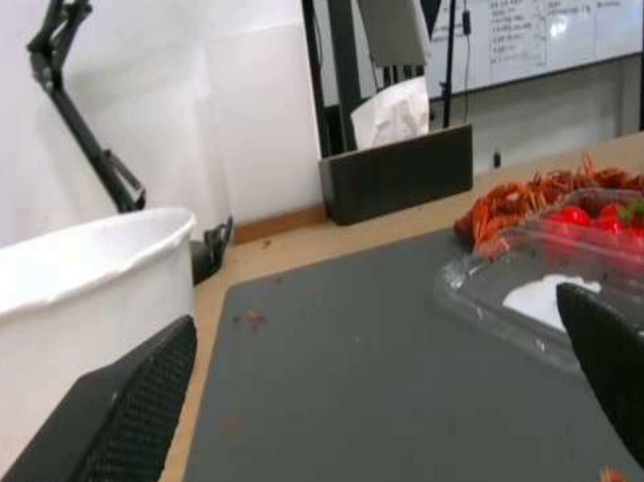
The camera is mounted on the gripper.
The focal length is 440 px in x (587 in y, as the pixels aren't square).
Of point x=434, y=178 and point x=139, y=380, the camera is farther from point x=434, y=178.
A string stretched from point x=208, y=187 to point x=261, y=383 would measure 18 in.
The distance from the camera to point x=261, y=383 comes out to 12 in.
